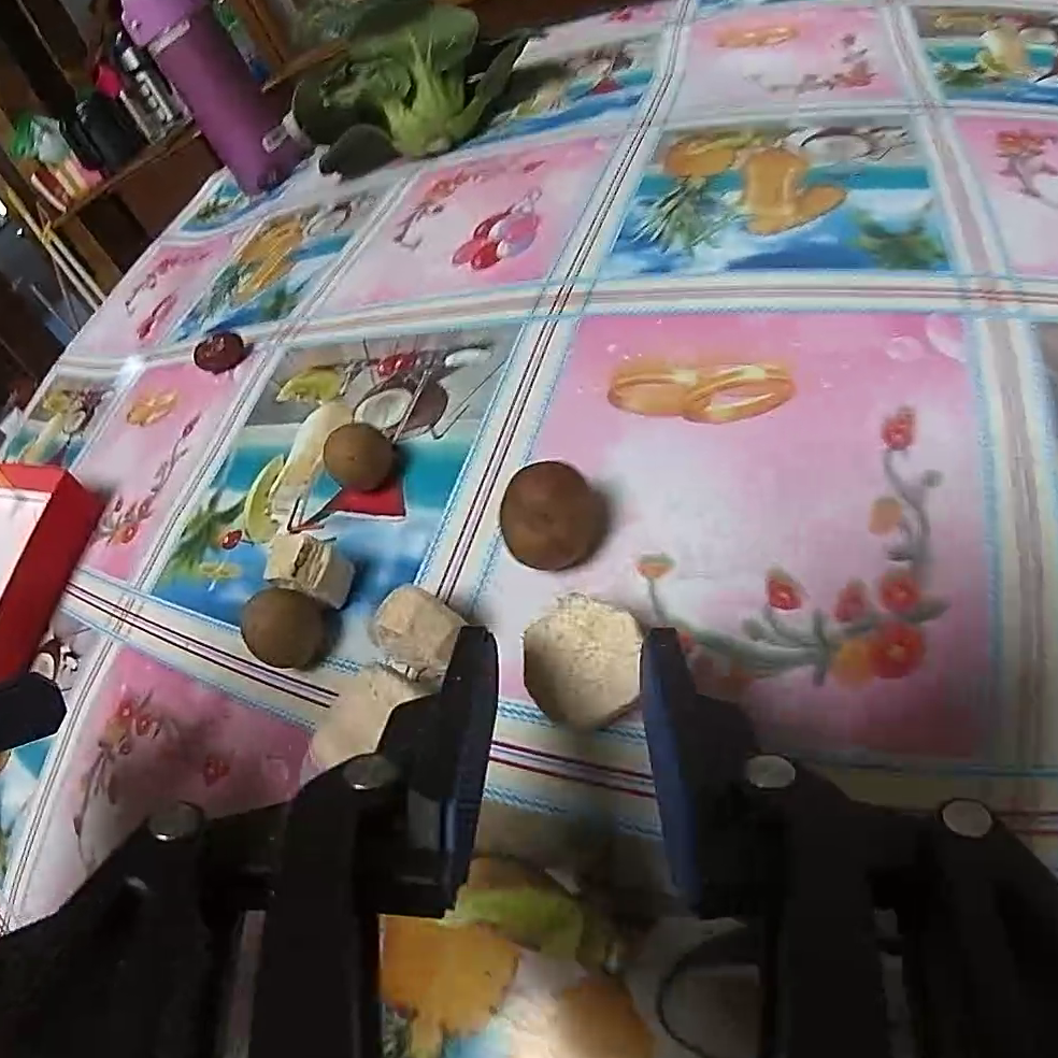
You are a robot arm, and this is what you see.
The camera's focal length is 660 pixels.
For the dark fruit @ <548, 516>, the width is 2.5 cm.
